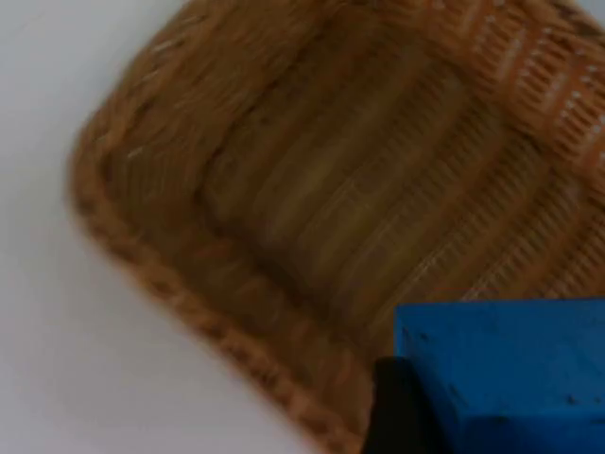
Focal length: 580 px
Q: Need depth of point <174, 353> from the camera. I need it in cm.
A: Looks like 26.7 centimetres.
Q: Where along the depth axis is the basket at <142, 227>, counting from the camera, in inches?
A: About 9.2 inches.
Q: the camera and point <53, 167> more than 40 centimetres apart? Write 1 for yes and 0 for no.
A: 0
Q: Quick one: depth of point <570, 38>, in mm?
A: Depth: 221 millimetres.
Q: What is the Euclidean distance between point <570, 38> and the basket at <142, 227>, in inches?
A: approx 7.1 inches
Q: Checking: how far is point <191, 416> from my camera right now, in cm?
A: I'd estimate 26.2 centimetres.
